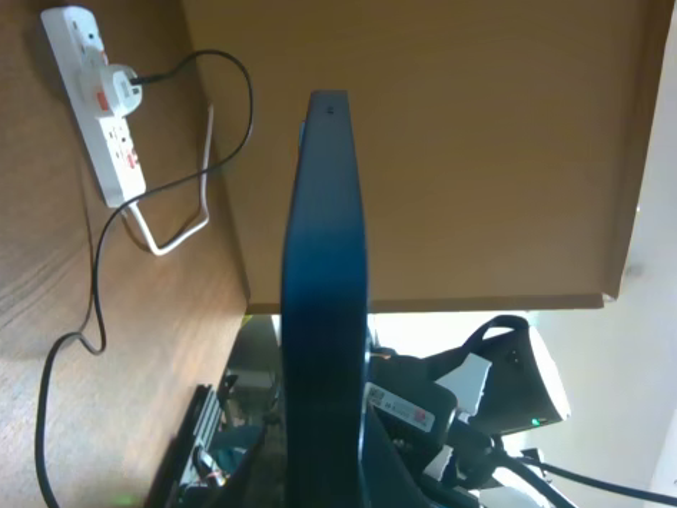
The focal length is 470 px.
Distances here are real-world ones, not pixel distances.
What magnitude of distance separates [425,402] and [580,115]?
0.802m

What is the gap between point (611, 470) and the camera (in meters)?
3.416

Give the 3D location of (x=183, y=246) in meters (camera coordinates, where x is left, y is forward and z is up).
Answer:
(0.244, 0.732, 0.011)

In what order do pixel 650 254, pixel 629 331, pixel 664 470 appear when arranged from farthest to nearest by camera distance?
1. pixel 664 470
2. pixel 629 331
3. pixel 650 254

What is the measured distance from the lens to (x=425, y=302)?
104.1cm

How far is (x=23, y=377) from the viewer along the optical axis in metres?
0.387

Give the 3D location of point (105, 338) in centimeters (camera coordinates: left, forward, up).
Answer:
(25.8, 50.8, -9.3)

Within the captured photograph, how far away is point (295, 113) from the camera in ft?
2.856

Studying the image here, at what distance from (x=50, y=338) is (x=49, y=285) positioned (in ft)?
0.160

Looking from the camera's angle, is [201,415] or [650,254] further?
[650,254]

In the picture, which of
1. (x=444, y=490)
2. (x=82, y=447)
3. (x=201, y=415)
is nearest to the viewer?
(x=444, y=490)

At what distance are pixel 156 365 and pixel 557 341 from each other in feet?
9.620

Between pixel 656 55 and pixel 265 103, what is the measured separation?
66.5 cm

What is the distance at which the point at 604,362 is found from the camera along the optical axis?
304.1cm

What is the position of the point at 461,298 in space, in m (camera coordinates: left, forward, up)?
(-0.273, 1.037, -0.099)

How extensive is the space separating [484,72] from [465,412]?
73.5 centimetres

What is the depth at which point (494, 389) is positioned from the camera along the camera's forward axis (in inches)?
10.63

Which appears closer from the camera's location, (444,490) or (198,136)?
(444,490)

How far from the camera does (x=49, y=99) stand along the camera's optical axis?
1.464ft

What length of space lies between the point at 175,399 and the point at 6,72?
45.4cm

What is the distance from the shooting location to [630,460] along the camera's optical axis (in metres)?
3.354

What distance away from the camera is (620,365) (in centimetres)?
303.4

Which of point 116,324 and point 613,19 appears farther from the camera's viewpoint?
point 613,19
